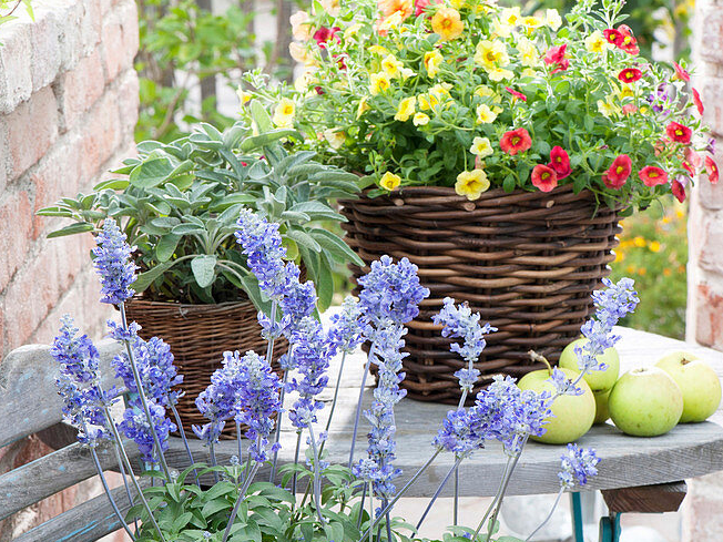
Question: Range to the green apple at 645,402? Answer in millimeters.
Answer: Estimated at 2026 millimeters.

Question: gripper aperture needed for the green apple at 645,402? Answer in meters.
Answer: 0.071 meters

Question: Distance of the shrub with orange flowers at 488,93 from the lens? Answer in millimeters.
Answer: The depth is 2032 millimeters.

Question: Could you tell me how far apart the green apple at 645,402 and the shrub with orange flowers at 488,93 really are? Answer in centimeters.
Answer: They're about 33.4 centimeters apart.

